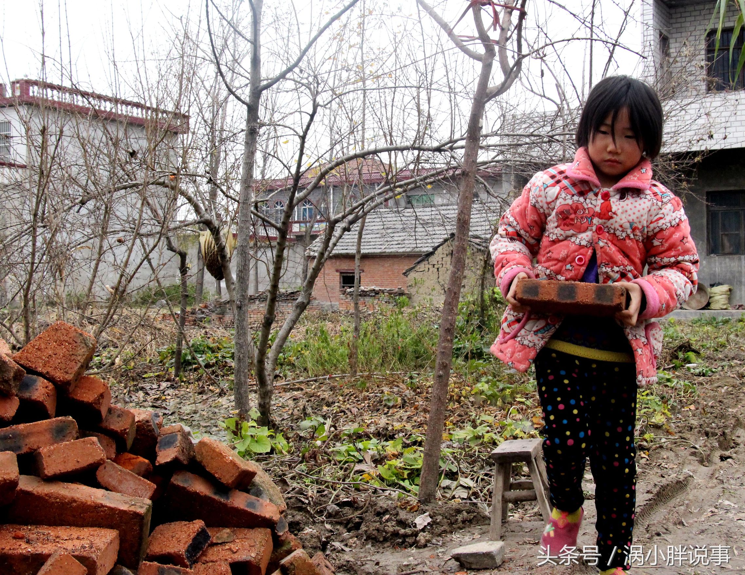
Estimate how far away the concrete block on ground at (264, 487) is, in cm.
266.8
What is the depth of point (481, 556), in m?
2.449
